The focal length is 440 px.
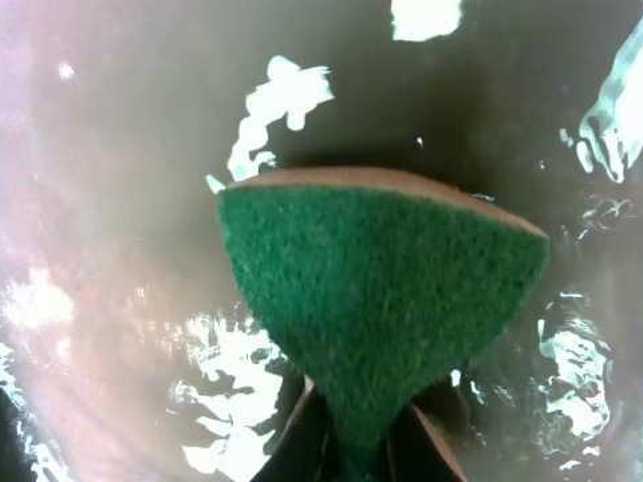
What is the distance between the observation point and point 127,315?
114 millimetres

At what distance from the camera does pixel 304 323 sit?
74 millimetres

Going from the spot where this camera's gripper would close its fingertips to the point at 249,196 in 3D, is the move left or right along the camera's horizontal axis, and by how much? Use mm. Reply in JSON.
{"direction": "left", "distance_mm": 19}

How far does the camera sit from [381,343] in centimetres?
7.2

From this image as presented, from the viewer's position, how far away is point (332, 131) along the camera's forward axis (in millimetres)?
92

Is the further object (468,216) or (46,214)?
(46,214)

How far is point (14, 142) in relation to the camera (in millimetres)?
104

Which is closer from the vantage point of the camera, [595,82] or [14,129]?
[595,82]

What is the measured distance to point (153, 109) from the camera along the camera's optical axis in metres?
0.097

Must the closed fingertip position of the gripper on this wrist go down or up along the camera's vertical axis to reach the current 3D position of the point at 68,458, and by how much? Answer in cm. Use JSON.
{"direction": "down", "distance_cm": 2.9}

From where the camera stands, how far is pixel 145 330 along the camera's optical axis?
115 millimetres

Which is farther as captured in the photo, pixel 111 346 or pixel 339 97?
pixel 111 346

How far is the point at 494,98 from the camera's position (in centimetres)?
8.5

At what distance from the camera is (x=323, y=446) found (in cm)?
7.3

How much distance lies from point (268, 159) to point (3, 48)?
0.061m

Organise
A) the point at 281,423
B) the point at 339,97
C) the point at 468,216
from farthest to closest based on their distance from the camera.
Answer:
the point at 281,423 → the point at 339,97 → the point at 468,216

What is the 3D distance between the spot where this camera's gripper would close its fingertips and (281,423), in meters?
0.032

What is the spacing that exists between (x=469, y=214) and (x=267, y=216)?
0.033 meters

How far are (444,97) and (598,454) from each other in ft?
0.323

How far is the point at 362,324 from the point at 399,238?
0.051ft

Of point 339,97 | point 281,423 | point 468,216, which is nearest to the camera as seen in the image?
point 468,216

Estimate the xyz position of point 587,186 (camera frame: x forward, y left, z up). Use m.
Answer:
(0.087, -0.056, 0.011)

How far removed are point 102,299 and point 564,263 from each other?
112 millimetres

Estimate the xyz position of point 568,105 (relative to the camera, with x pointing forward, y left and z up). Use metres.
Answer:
(0.083, -0.050, 0.027)

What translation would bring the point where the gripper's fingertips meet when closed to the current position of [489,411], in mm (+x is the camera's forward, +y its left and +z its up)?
(12, -35, -9)

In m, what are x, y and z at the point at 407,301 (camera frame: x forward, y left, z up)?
(0.070, -0.014, -0.010)

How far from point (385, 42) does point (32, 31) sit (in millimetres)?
74
